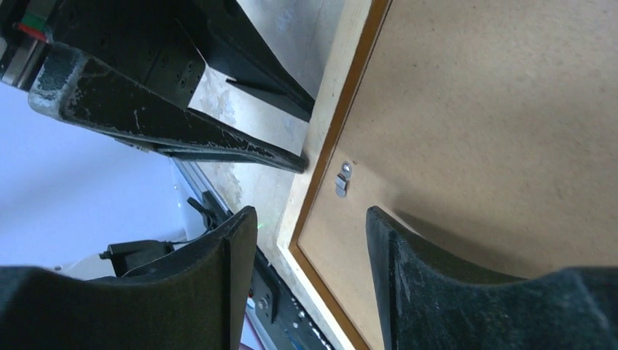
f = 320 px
Quick sanity check: the spot at column 56, row 252 more than 100 centimeters out from the camera?

no

Quick sanity check: the spot at column 147, row 22 more than 5 centimeters out from the camera?

yes

Quick sanity check: the spot at column 241, row 95 more than 12 centimeters out from the camera?

yes

Quick sanity check: the spot at column 379, row 147 more than 8 centimeters out from the camera?

yes

Quick sanity check: the spot at column 258, row 181 more than 46 centimeters out from the camera?

no

Quick sanity check: the spot at column 322, row 173 more than 10 centimeters out from the camera?

yes

